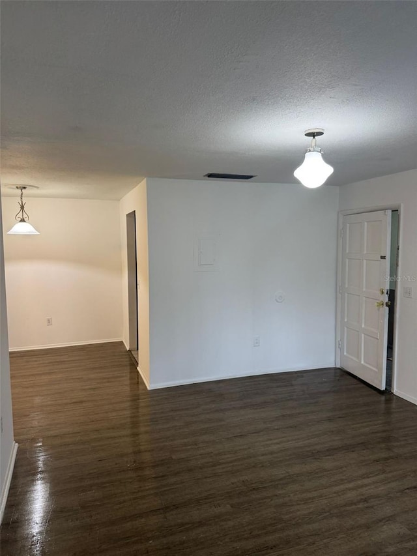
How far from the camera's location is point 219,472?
276 centimetres

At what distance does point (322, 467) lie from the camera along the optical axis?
282 cm

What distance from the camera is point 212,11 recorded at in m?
1.16

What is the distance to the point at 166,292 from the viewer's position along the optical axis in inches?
169

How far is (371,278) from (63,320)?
15.4 feet

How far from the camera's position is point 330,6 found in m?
1.14

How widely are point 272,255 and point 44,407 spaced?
3116 mm

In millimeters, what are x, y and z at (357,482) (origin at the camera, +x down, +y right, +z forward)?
(1453, 1057, 2643)

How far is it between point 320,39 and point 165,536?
2575mm

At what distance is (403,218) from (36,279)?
206 inches

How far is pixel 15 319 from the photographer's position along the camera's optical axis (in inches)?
231

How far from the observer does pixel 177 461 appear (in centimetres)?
290

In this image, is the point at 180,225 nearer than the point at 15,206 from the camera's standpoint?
Yes

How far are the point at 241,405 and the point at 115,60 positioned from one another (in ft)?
11.0

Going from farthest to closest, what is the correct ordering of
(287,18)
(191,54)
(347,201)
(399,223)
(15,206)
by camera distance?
(15,206)
(347,201)
(399,223)
(191,54)
(287,18)

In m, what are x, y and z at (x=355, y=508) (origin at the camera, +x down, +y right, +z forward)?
(1.47, 0.94, 2.38)

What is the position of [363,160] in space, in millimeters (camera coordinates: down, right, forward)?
(-1042, 1373, 3287)

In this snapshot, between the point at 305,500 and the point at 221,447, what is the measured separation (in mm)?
837

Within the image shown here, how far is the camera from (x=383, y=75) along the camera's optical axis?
161 centimetres

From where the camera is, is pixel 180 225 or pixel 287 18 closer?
pixel 287 18

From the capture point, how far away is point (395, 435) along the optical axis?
328 cm

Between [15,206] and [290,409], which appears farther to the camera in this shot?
[15,206]

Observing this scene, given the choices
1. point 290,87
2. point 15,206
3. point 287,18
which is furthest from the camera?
point 15,206
